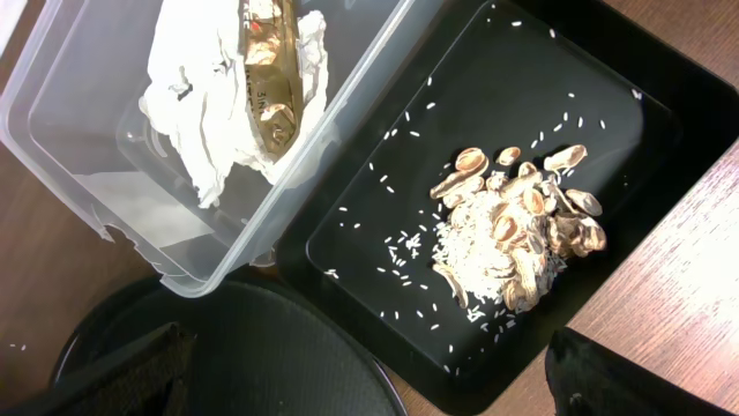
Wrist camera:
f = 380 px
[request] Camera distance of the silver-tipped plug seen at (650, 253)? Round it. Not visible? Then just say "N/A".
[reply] N/A
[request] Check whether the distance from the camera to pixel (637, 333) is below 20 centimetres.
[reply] no
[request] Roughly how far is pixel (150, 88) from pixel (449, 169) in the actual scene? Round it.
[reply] 23 centimetres
